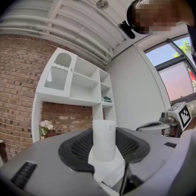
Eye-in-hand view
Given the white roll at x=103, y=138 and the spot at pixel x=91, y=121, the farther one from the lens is the spot at pixel x=91, y=121.
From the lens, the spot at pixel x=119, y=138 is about 9.2 cm away.
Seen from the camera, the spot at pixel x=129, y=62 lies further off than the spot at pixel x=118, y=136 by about 108.7 cm.
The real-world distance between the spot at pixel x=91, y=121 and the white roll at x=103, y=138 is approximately 94.6 cm.
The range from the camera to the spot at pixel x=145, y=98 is 83.3 cm.
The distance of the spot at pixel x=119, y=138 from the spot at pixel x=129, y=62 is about 163.4 cm.
